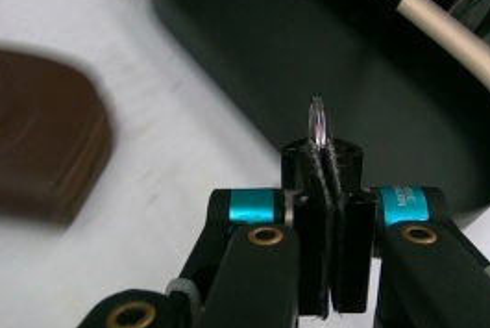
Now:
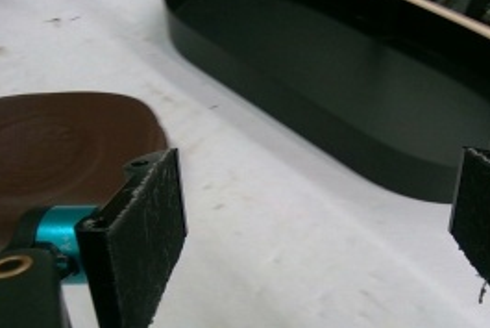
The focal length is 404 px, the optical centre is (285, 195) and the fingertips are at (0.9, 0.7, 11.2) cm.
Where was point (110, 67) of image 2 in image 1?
[76, 18]
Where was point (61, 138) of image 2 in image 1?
out of view
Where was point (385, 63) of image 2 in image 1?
[367, 74]
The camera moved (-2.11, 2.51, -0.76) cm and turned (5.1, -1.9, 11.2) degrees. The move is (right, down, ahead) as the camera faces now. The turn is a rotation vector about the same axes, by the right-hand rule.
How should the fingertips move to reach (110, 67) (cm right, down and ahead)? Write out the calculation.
Same point in image 1: (76, 18)
Lens distortion: small
Without the rotation = (76, 18) rotated by (-5.1, 1.9, -11.2) degrees = (73, 102)
Shift in x = 73 - 110 = -37 px
Pixels from centre = 73 - 285 = -212 px
Depth = (focal length * move right - pixels from centre * move ahead) / shift = (404 * (-2.11) - (-212) * (-0.76)) / (-37) = (-852.44 - 161.12) / (-37) = -1013.56 / (-37) = 27.4 cm
Right of the camera: about -12.0 cm
Down from the camera: about -8.7 cm
Offset = (right, down, depth) - fingertips = (-12.0, -8.7, 27.4) - (0.9, 0.7, 11.2) = (-12.9, -9.4, 16.2) cm
Between the fingers? no
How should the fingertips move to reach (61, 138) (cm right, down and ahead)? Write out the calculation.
Same point in image 1: out of view, so can't triangulate
Depth: about 19.2 cm
Right of the camera: about -10.8 cm
Down from the camera: about -2.8 cm
Offset = (right, down, depth) - fingertips = (-10.8, -2.8, 19.2) - (0.9, 0.7, 11.2) = (-11.7, -3.5, 8.0) cm
Between the fingers? no
